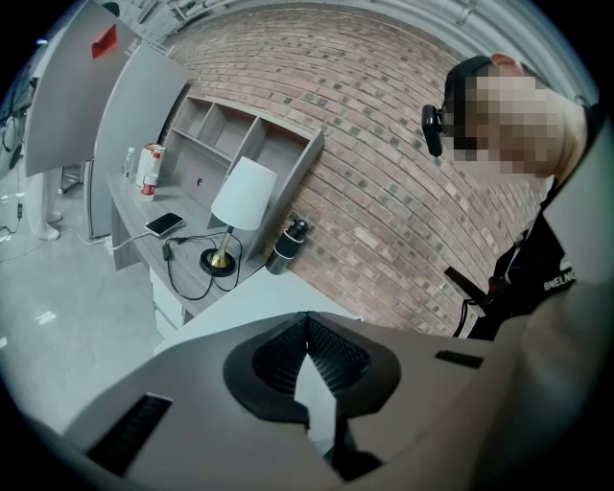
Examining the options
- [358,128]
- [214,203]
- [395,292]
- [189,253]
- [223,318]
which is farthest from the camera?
[395,292]

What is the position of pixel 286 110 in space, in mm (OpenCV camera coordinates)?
(-92, -637, 551)

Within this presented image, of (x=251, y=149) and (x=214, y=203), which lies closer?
(x=214, y=203)

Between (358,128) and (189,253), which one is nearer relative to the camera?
(189,253)

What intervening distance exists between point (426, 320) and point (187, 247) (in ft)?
3.897

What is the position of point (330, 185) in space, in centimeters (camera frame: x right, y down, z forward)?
(10.7, -24.5, 59.0)

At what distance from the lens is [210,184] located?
71.3cm

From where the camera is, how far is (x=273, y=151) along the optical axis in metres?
0.591

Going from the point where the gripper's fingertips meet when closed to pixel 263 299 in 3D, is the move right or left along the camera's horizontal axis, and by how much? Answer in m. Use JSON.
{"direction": "left", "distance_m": 0.152}

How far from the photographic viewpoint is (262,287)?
1.684 feet

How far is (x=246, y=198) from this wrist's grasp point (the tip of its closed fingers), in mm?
342

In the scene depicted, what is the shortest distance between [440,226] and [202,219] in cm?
114.7

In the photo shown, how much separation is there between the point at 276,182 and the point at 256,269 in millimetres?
399

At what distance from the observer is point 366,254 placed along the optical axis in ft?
2.020

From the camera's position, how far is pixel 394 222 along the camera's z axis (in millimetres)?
557

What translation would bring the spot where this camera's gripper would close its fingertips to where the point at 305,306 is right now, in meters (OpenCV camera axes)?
(-0.008, 0.206, 0.451)

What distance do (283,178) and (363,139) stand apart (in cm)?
38.6

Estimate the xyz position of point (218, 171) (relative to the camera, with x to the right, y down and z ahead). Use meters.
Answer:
(-0.482, -0.397, 0.684)

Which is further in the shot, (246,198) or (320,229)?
(320,229)

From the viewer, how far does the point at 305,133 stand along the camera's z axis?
17.36 inches

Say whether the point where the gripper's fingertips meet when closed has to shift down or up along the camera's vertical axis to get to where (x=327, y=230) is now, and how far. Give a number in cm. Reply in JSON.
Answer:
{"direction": "up", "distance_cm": 10.7}

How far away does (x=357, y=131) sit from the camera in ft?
1.674

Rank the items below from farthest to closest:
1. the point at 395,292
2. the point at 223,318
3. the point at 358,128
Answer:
the point at 395,292
the point at 358,128
the point at 223,318

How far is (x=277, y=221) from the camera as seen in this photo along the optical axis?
67.4 cm

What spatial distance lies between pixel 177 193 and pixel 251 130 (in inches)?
24.25

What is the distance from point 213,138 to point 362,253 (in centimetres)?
97.3

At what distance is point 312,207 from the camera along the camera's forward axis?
2.060 ft
